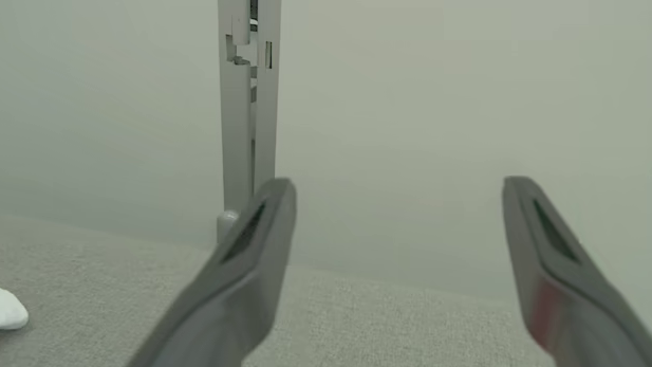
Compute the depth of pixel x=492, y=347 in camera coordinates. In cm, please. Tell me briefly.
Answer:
The z-distance from the camera to pixel x=492, y=347 is 40.3cm.
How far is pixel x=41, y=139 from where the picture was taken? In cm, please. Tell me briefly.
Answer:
The z-distance from the camera to pixel x=41, y=139 is 82.1cm.
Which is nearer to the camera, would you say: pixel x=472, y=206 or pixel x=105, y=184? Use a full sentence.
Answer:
Of pixel x=472, y=206 and pixel x=105, y=184, the lower depth value goes to pixel x=472, y=206.
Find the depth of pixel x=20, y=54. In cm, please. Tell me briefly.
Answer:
The depth of pixel x=20, y=54 is 76.4cm.
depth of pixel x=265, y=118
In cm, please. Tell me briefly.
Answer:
By my estimate, pixel x=265, y=118 is 71.7cm from the camera.
